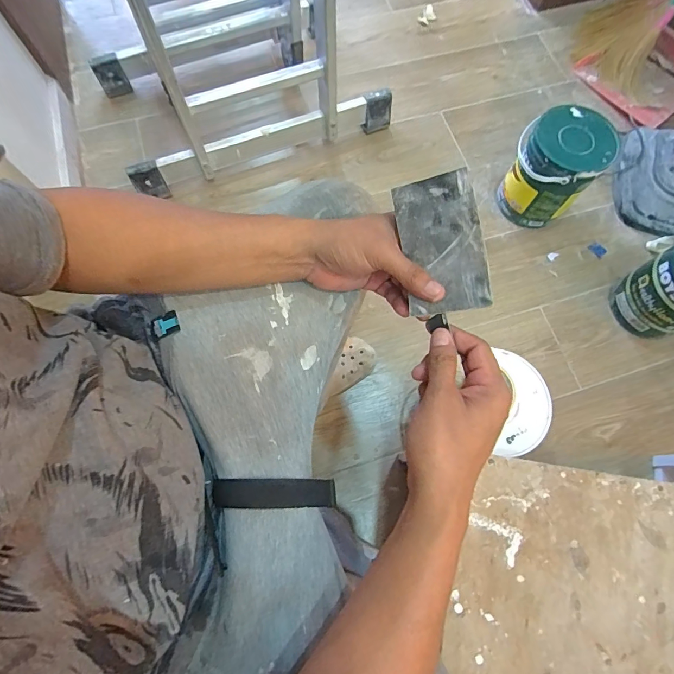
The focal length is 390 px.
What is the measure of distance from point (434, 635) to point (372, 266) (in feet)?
0.896

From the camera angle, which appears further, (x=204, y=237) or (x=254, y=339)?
(x=254, y=339)

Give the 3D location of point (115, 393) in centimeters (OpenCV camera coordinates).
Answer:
(-18.1, 4.6, 31.8)

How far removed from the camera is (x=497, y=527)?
46.4 cm

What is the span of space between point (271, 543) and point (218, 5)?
1.135 m

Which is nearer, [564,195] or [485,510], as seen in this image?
[485,510]

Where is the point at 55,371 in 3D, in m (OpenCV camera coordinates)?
(-0.200, 0.024, 0.275)

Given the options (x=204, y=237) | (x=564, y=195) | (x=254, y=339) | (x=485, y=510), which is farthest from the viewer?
(x=564, y=195)

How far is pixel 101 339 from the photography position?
349 millimetres

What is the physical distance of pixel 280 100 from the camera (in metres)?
1.072

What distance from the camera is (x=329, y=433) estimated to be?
80.8 cm

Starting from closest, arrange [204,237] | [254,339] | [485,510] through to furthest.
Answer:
[204,237]
[254,339]
[485,510]

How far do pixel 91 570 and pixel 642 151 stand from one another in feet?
4.435

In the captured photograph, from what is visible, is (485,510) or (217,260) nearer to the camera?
(217,260)

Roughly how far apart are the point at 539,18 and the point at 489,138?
0.512 metres

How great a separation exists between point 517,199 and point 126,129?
3.286 ft

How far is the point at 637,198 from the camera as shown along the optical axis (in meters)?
0.973

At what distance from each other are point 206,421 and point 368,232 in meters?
0.229

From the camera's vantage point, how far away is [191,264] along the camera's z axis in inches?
13.64

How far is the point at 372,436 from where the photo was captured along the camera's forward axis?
0.812 meters

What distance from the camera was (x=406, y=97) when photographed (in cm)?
109.0

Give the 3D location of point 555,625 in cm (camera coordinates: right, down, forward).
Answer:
(24.5, 32.3, 43.4)

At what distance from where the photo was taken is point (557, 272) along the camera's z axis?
3.056ft
